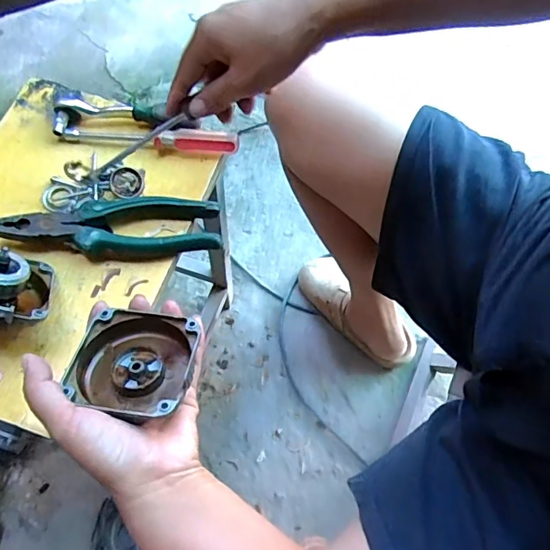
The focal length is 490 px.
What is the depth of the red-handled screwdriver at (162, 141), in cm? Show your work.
Opposite edges: (64, 133), (239, 143)
Physical size across the view ≈ 17.9 cm
Size in pixels = sqrt((239 - 64)^2 + (143 - 133)^2) = 175 px
Distance = focal length * physical size / size in pixels = 490 * 17.9 / 175 = 50.1 cm
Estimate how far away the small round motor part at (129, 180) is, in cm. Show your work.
Opposite edges: (109, 182), (144, 182)
Physical size across the view ≈ 3.5 cm
Size in pixels = 144 - 109 = 35 px
Distance = focal length * physical size / size in pixels = 490 * 3.5 / 35 = 49.0 cm
